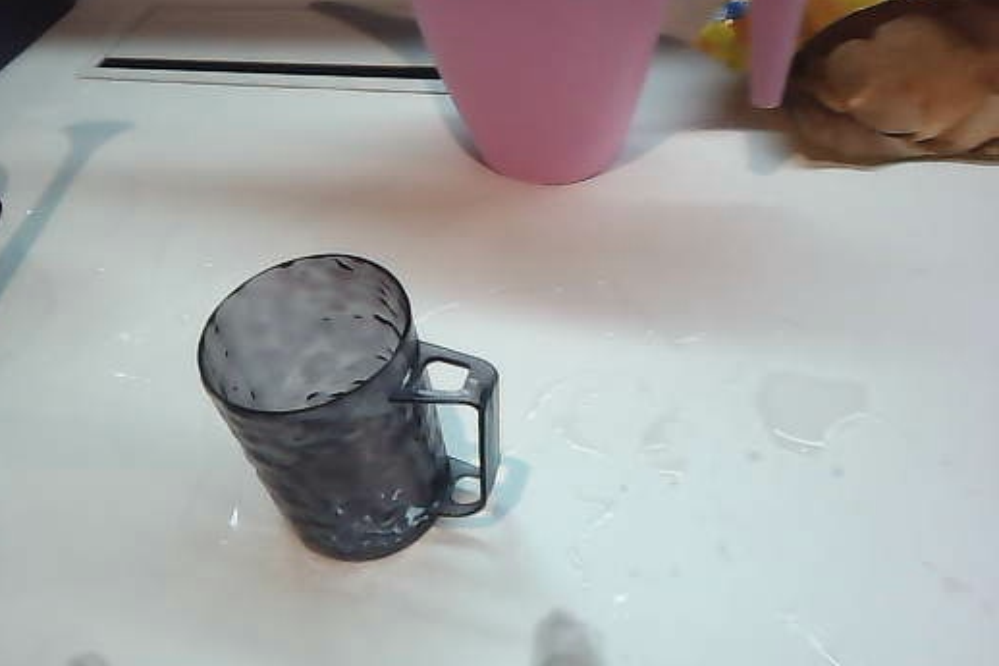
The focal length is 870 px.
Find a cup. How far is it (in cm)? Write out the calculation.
Position in the image: (315, 360)
Opposite edges: (280, 265), (435, 519)
Apparent size = sqrt((435 - 280)**2 + (519 - 265)**2) = 298 px
Physical size ~ 11.5 cm
Depth = focal length * physical size / apparent size = 870 * 11.5 / 298 = 33.6 cm
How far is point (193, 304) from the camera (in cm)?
47.9
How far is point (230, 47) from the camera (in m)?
0.677
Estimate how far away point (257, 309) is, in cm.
32.6
